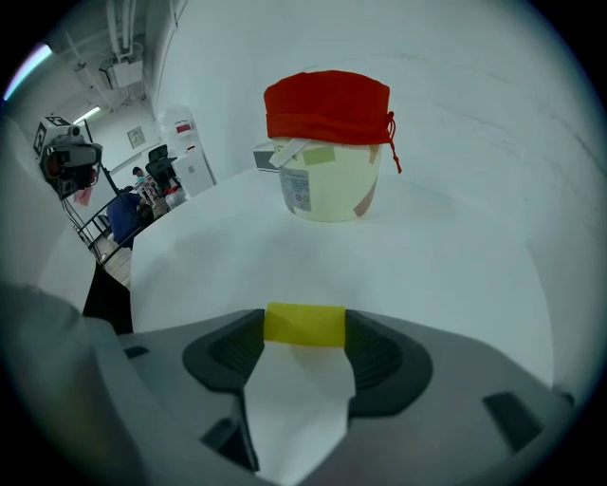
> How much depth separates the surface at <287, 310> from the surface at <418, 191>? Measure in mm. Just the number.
171
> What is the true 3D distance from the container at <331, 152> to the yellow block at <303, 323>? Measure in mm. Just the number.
171
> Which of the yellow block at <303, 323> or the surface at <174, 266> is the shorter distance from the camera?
yellow block at <303, 323>
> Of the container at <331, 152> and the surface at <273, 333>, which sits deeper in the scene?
container at <331, 152>
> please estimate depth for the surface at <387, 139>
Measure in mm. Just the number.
135
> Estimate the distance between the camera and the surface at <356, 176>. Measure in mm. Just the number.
168
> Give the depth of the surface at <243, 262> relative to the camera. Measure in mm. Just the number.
178
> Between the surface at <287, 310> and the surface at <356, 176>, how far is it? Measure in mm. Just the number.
170
